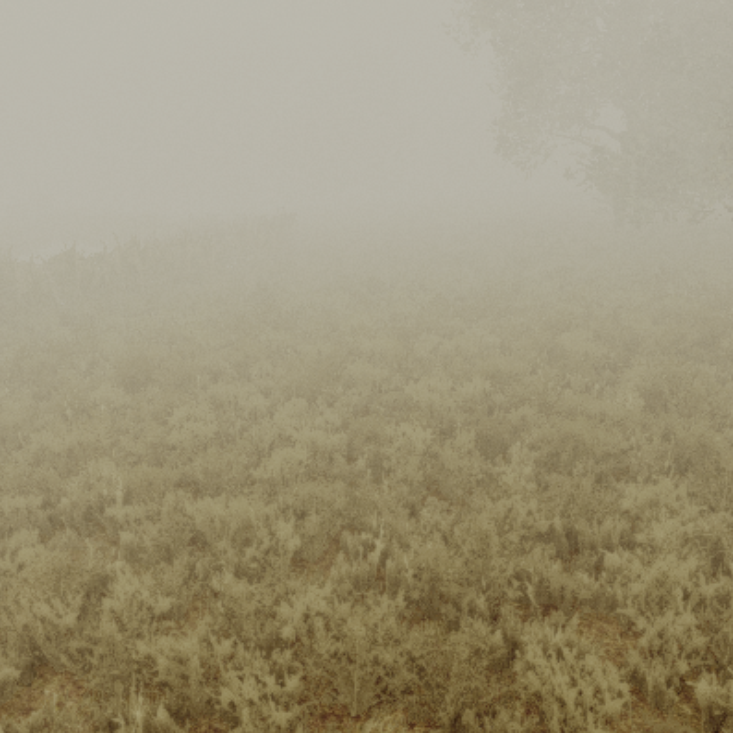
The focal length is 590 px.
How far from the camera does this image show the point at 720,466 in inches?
231

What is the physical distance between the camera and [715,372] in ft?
31.1

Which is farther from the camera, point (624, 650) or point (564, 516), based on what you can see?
point (564, 516)

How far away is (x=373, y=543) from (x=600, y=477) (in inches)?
106

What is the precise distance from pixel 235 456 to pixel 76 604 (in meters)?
2.60

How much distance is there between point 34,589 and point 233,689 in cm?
187

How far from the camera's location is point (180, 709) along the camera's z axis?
383 cm

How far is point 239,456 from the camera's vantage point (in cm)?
646

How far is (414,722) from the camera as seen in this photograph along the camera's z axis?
3.95 metres

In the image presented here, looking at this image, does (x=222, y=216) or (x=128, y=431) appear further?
(x=222, y=216)

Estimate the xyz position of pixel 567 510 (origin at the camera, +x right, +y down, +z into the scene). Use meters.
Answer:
(1.87, 1.34, 5.81)

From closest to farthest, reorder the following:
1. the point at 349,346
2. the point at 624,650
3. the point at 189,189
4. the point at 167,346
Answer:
1. the point at 624,650
2. the point at 349,346
3. the point at 167,346
4. the point at 189,189

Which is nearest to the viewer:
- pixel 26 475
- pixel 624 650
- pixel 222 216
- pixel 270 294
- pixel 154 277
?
pixel 624 650

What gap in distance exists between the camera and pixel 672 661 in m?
4.43

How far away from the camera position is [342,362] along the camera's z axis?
9.94 m

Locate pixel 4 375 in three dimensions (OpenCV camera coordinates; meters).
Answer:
(-6.52, 0.15, 10.18)

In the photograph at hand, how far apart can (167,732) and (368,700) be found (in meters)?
1.26

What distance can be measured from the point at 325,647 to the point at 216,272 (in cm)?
1648

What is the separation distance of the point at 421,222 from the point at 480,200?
26.4 m

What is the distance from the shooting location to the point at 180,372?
377 inches

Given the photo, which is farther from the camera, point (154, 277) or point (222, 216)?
point (222, 216)
